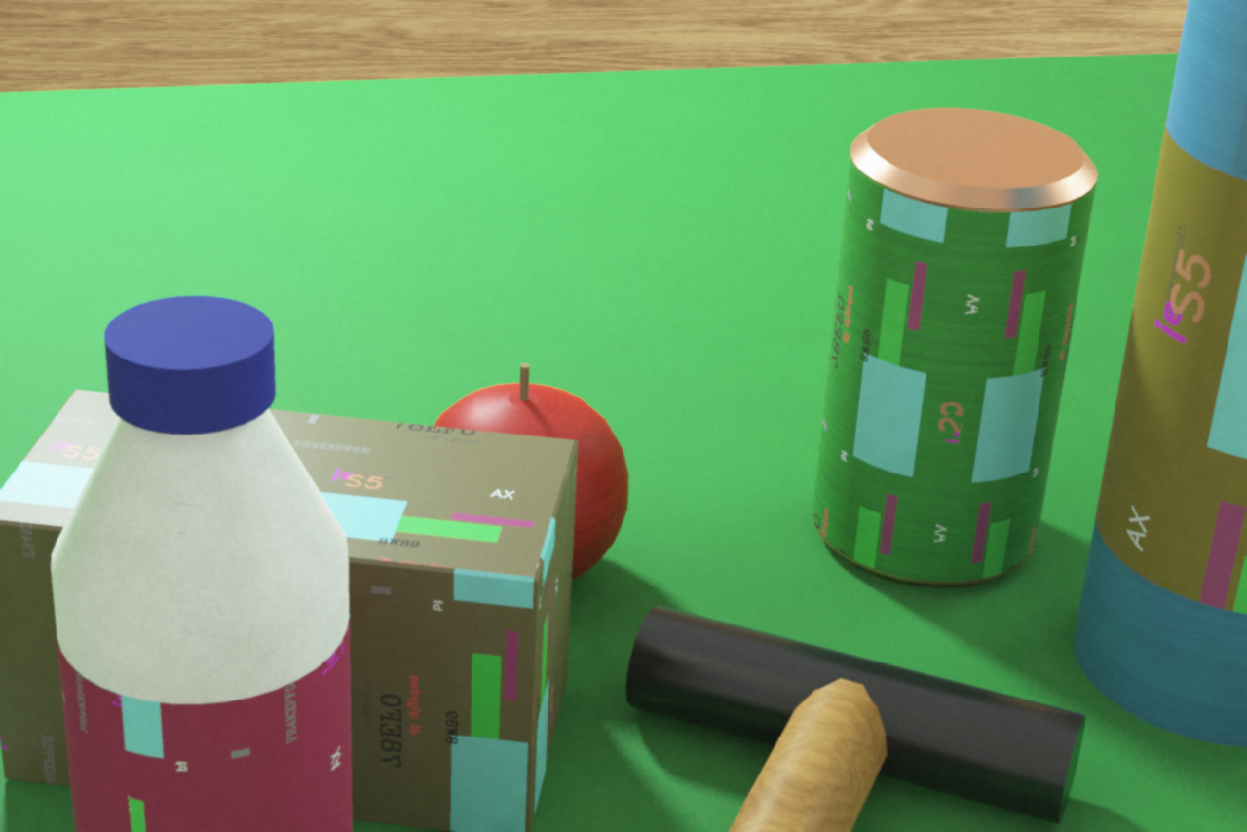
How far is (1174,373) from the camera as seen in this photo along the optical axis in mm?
521

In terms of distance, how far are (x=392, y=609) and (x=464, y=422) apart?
107 millimetres

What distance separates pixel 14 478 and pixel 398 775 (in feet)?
0.367

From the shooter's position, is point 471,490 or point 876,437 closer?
point 471,490

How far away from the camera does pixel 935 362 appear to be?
0.573 meters

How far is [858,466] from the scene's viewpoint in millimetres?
600

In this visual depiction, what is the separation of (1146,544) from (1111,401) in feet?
0.593

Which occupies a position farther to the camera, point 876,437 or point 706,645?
point 876,437

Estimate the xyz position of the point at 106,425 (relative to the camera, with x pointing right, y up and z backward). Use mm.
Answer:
(-125, -2, -521)

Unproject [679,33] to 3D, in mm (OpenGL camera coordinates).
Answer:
(72, 494, -2789)

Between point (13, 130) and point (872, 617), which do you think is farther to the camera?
point (13, 130)

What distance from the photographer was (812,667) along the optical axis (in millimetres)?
529

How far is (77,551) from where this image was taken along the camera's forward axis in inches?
15.56

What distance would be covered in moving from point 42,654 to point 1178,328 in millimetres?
278

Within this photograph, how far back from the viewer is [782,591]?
23.84 inches

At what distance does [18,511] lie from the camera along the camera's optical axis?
484 mm

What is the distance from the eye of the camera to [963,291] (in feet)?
1.845

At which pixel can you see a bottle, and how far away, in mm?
(202, 594), 387 mm

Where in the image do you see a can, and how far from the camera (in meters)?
(949, 343), 0.570 meters
